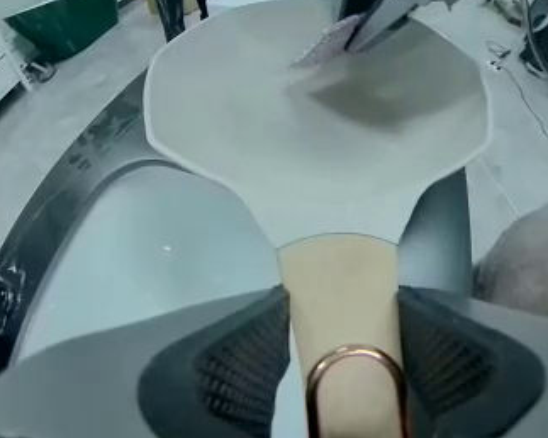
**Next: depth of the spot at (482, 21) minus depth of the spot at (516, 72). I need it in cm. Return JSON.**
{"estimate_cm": 42.5}

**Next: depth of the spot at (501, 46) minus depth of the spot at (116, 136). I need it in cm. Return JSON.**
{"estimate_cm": 119.4}

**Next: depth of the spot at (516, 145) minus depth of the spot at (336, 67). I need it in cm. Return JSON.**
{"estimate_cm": 80.7}

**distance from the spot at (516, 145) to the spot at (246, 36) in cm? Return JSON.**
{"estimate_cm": 173.7}

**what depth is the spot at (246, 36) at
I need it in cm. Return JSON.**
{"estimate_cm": 27.0}

